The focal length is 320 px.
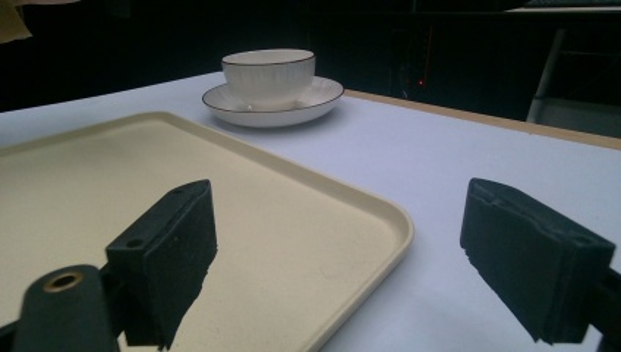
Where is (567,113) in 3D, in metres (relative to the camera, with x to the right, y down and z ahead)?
(1.095, -0.263, 1.343)

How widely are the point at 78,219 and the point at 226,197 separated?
0.339ft

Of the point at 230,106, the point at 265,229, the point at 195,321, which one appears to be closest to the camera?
the point at 195,321

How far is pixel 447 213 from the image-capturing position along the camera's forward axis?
0.724 feet

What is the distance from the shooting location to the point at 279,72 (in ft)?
1.146

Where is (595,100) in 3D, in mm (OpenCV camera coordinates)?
(1206, -318, 1336)

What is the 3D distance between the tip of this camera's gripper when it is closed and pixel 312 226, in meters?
0.100

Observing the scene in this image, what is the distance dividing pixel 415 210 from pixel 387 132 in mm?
146

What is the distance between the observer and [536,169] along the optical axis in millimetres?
270

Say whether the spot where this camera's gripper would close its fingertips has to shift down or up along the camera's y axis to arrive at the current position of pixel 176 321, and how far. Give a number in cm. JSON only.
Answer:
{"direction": "down", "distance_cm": 2.6}

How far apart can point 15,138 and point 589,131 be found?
1.790 m

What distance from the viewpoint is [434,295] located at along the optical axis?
16.1 cm

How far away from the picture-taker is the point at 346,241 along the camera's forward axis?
195 millimetres

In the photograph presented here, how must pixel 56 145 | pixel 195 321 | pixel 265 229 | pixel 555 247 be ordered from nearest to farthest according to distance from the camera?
pixel 555 247 → pixel 195 321 → pixel 265 229 → pixel 56 145

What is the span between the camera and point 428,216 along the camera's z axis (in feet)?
0.715

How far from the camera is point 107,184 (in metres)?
0.267

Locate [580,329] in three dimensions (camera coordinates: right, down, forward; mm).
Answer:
(57, 32, 66)

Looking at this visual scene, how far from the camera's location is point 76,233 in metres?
0.210

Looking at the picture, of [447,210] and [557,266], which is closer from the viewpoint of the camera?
[557,266]

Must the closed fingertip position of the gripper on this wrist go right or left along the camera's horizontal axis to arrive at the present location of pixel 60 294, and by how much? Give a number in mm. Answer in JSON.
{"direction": "left", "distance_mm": 51}

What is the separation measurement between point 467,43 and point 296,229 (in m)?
1.285

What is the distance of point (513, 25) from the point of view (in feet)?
3.310

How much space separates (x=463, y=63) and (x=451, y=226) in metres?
1.250

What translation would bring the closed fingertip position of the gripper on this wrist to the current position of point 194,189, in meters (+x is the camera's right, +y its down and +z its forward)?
(-0.040, -0.003, -0.026)

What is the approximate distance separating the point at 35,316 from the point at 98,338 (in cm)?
1.3

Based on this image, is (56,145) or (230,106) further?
(230,106)

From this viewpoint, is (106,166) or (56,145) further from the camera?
(56,145)
